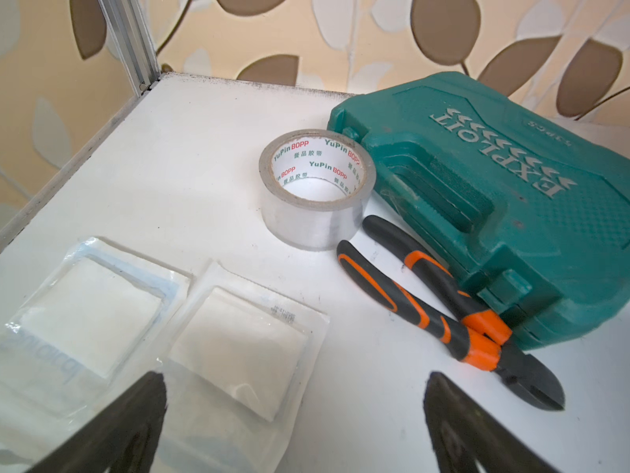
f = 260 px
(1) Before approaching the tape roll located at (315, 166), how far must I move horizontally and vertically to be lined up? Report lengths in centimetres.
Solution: right 2.0 cm, up 2.7 cm
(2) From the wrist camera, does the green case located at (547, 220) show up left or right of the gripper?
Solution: right
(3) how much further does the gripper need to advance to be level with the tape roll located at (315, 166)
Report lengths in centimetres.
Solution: 19.8 cm
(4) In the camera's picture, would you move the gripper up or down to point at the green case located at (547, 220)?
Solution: up
